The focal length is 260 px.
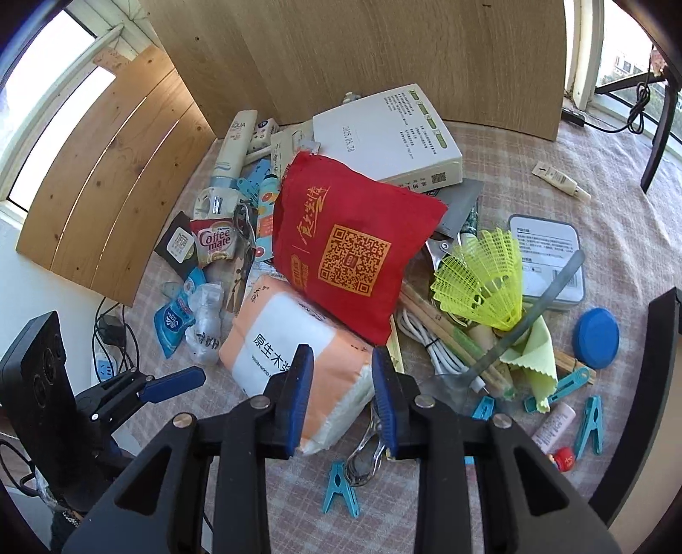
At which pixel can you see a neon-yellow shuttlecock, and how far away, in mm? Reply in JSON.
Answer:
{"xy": [482, 281], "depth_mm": 150}

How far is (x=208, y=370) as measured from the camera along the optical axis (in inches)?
9.86

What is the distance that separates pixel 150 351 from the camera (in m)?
0.298

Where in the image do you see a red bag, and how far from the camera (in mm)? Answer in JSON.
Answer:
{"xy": [345, 252], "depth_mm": 155}

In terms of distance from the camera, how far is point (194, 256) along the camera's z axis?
295 mm

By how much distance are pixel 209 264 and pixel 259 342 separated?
0.181 metres

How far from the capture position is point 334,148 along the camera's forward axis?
215mm

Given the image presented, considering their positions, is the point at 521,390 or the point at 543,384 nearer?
the point at 543,384

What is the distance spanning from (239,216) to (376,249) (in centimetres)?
18.1

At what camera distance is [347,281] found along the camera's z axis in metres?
0.156

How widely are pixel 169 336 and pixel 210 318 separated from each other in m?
0.100

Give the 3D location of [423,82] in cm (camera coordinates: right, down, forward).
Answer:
(9.0, -22.2, 21.6)

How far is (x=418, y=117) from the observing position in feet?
0.631

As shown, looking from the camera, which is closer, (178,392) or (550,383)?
(550,383)

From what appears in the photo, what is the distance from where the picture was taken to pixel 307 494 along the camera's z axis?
0.574ft

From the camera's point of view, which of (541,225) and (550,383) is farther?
(541,225)

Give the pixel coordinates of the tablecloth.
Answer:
(618,205)

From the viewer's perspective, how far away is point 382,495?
158mm

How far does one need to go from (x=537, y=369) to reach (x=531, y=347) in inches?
0.76

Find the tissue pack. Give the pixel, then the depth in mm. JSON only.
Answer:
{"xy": [322, 377], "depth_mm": 139}

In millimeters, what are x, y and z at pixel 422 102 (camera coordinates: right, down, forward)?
(76, -172, 196)
